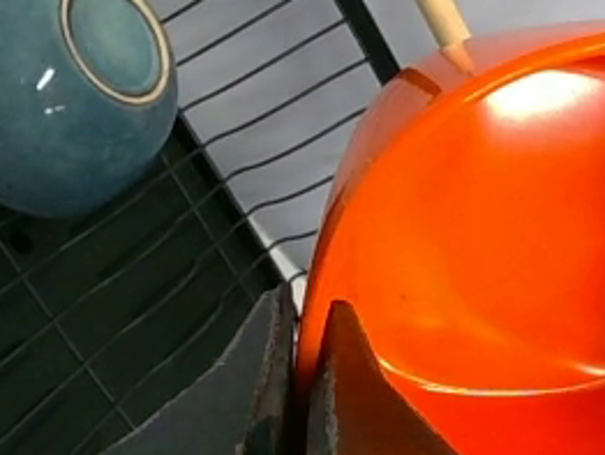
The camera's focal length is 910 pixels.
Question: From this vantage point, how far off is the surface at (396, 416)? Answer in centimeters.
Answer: 9.3 centimeters, roughly.

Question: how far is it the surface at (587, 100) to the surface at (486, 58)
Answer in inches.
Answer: Around 2.3 inches.

